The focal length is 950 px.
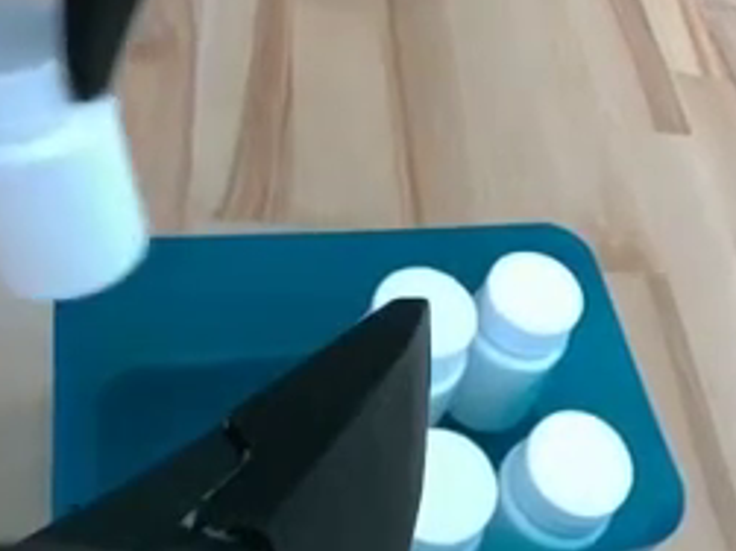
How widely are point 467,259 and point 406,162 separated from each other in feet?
0.360

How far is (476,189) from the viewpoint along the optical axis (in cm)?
45.6

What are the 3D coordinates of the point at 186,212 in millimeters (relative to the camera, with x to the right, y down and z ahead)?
(-73, -27, 417)

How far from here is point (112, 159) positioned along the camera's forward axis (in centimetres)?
24.9

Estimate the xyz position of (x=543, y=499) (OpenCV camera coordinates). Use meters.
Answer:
(0.054, 0.068, 0.290)

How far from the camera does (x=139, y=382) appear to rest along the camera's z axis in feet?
1.208

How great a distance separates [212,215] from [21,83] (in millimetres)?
199

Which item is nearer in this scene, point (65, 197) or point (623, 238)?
point (65, 197)

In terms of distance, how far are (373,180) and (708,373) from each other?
17.7 centimetres

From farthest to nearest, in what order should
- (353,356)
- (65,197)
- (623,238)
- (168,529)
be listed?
1. (623,238)
2. (65,197)
3. (353,356)
4. (168,529)

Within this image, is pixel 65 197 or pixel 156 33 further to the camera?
pixel 156 33

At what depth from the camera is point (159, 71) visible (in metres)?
0.462

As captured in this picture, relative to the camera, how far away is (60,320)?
311mm

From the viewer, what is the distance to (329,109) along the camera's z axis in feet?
1.533

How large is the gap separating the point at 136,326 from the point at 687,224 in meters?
0.271

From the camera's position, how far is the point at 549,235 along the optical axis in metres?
0.357

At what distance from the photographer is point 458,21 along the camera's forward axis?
0.526 m

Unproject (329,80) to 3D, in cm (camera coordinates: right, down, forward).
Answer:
(-1.8, -9.7, 48.0)

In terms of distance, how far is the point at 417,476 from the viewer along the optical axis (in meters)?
0.098

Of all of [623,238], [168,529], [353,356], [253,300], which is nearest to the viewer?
[168,529]

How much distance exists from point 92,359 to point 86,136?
13.9cm

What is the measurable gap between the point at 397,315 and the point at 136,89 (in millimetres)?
378
